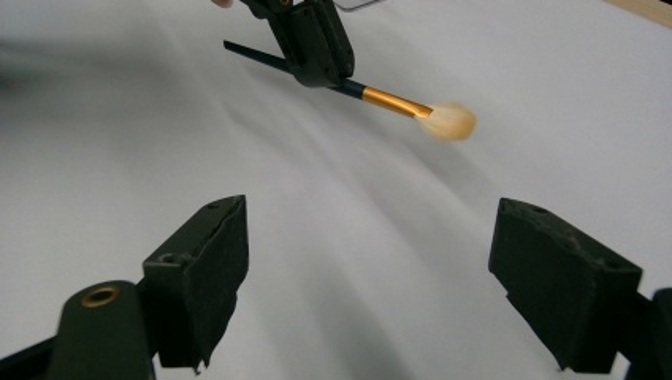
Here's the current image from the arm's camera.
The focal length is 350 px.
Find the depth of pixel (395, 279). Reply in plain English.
Maybe 165 mm.

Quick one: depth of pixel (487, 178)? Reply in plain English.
Somewhere near 197 mm.

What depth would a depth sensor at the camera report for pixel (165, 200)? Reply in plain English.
It's about 195 mm away.

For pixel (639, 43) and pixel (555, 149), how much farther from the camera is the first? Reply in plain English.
About 61 mm.

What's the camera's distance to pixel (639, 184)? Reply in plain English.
It's 191 mm away.

